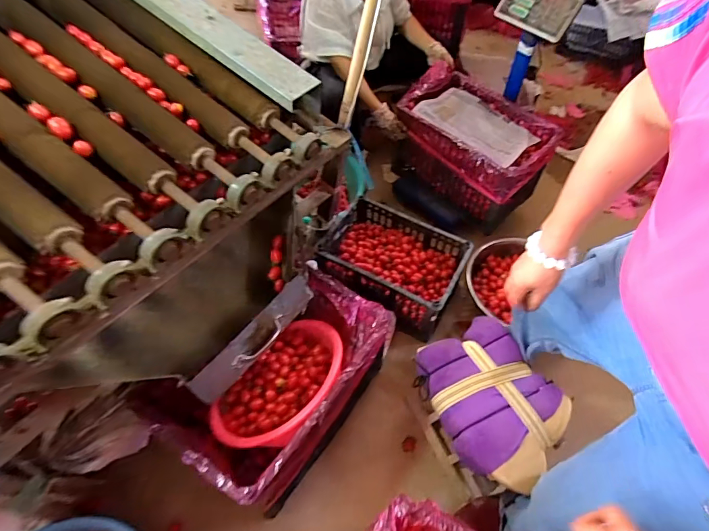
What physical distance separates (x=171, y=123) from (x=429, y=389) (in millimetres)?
824

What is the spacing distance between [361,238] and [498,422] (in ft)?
2.378

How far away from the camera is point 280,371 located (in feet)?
3.539

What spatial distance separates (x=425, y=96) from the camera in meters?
1.443

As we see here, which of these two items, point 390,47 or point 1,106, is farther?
point 390,47

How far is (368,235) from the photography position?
1.408 m

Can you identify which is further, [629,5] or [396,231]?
[629,5]

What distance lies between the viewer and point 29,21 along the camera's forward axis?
937 millimetres

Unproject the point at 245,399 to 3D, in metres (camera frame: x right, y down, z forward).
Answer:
(-0.265, 0.335, 1.043)

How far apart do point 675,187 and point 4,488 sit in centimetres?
109.5

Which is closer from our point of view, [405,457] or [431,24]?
[405,457]

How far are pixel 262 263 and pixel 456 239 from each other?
613 mm

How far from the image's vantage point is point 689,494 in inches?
18.12

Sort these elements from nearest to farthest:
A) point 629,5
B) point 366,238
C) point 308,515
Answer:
point 308,515 < point 366,238 < point 629,5

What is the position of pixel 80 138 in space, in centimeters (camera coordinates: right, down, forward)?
(-49.2, -23.1, 79.7)

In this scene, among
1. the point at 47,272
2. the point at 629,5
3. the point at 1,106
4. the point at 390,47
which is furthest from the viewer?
the point at 629,5

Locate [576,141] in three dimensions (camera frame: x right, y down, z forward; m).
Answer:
(1.214, -0.674, 2.094)

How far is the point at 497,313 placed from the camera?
130.2 cm

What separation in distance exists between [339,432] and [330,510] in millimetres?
187

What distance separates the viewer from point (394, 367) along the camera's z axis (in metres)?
1.251

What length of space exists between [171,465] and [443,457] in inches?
26.93

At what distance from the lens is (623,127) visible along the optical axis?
0.411 metres

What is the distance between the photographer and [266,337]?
893 millimetres
